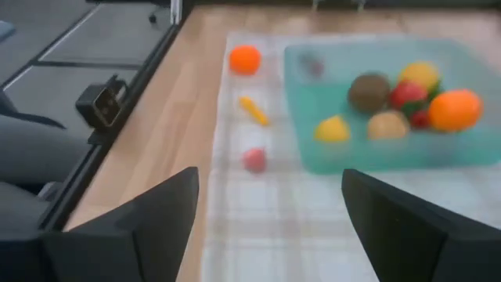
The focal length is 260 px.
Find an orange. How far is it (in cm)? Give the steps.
Position in the image: (456, 106)
Opposite edges: (455, 90), (455, 131)
Size in pixels = 131 - 90 = 41 px
True size ≈ 5.1 cm
Depth = focal length × true size / size in pixels = 260 × 5.1 / 41 = 32.3 cm
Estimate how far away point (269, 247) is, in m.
0.242
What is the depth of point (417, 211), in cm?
6.8
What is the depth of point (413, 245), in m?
0.070
